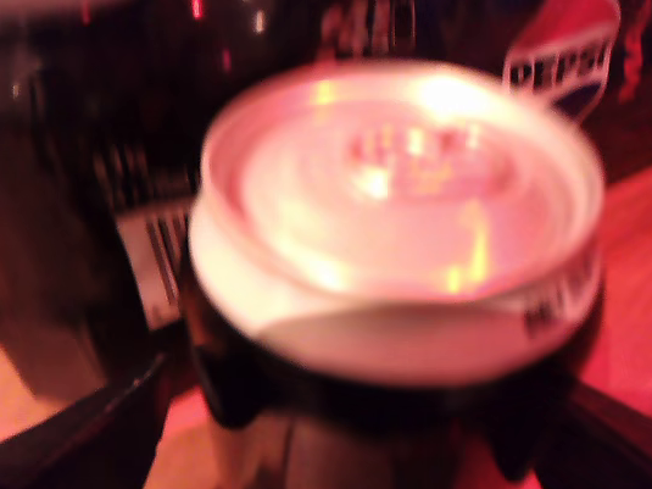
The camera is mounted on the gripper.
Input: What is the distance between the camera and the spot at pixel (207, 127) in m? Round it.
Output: 0.13 metres
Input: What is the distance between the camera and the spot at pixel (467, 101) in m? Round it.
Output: 0.09 metres
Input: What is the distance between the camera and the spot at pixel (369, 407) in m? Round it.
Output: 0.06 metres
